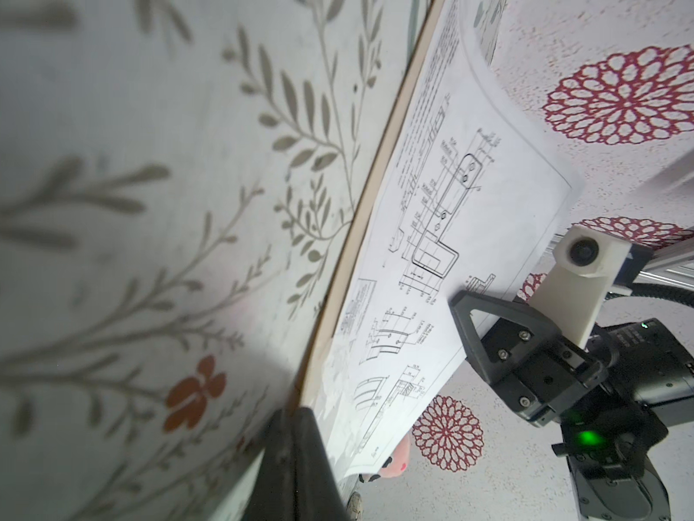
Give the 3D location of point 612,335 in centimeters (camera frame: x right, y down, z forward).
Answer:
(22.2, 6.0, 29.4)

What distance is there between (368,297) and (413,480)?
2.930 ft

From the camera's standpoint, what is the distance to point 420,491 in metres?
0.82

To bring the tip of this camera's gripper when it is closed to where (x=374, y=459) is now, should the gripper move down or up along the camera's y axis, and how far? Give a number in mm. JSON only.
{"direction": "down", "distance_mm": 101}

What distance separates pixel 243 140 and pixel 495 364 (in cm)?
25.8

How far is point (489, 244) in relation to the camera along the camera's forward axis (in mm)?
221

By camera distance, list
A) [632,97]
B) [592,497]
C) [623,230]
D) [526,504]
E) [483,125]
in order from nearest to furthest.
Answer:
[483,125]
[592,497]
[632,97]
[623,230]
[526,504]

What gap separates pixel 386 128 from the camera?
103 millimetres

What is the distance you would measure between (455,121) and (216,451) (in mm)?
159

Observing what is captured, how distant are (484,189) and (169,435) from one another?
0.20 meters

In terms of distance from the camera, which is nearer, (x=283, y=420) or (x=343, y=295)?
(x=283, y=420)

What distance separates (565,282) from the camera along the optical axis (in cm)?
26.7

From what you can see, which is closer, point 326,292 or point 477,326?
point 326,292

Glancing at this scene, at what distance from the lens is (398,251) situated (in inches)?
6.02

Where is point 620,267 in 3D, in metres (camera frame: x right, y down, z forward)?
(0.188, 0.004, 0.242)

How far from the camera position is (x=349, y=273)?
0.11 meters

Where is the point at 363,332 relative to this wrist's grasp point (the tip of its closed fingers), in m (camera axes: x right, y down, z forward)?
(0.024, -0.017, 0.055)

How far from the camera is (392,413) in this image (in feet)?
0.77

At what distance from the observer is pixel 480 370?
248 millimetres

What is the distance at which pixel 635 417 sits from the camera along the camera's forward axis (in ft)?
0.90

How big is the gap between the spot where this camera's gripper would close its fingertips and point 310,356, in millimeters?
21

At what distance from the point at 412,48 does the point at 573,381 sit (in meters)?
0.24

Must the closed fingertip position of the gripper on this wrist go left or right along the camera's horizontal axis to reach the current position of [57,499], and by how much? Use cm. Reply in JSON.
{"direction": "left", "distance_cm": 1.8}

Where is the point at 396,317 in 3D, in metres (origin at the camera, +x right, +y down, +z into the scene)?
(0.027, 0.032, 0.184)

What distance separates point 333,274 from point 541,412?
0.741ft

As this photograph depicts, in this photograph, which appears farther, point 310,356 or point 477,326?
point 477,326

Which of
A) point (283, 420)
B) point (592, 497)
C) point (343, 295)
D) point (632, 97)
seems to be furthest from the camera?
point (632, 97)
